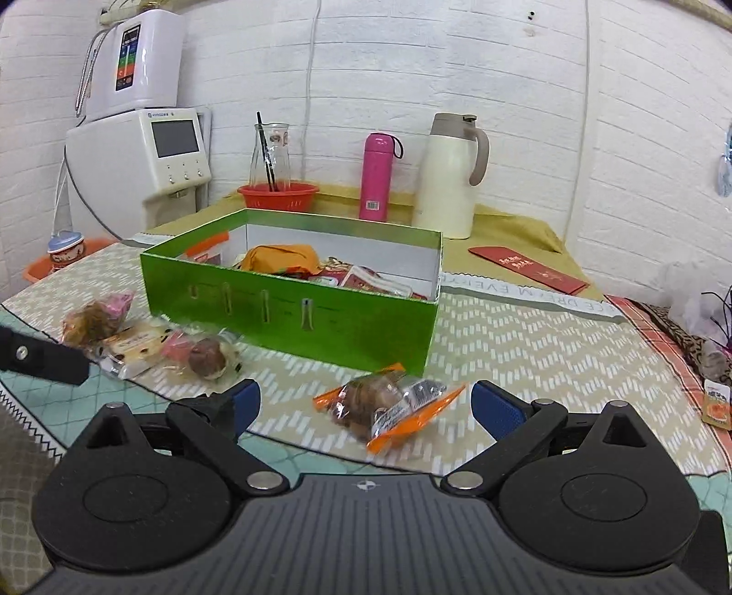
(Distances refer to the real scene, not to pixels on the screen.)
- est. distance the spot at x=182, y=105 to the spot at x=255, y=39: 29.5 cm
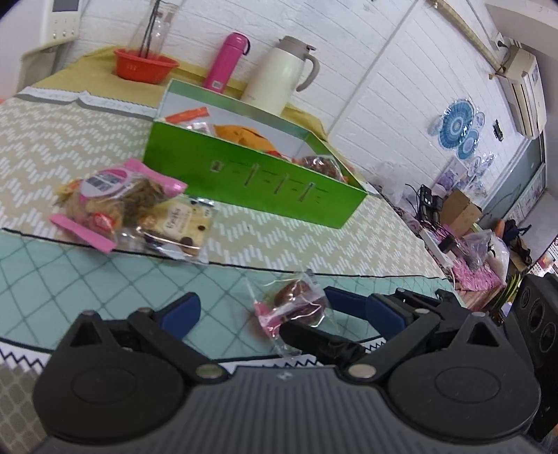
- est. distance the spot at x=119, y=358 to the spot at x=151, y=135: 20.1 cm
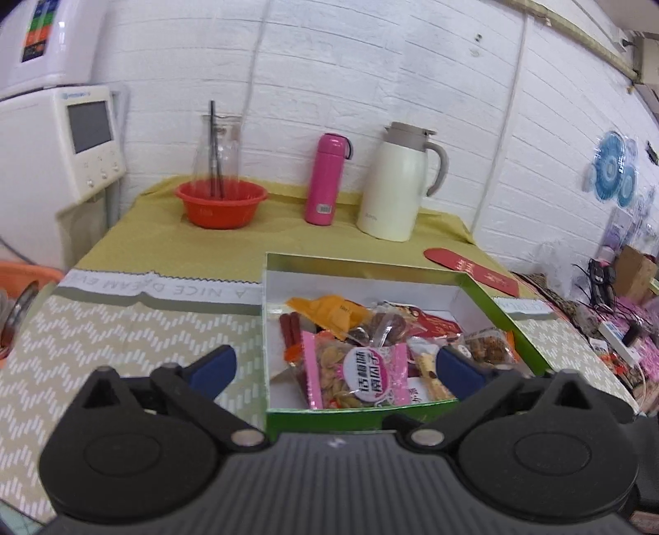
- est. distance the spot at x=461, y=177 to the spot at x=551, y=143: 38.8 cm
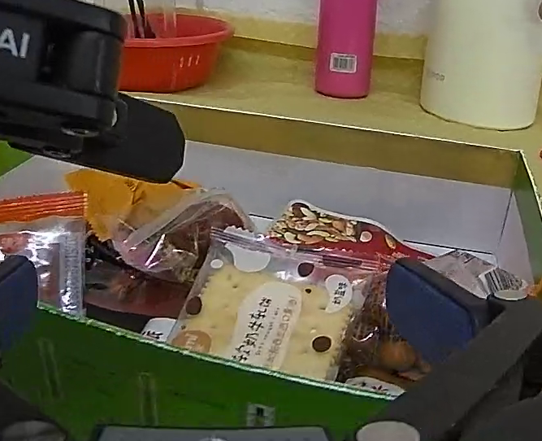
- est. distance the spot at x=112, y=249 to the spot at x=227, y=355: 8.5 cm
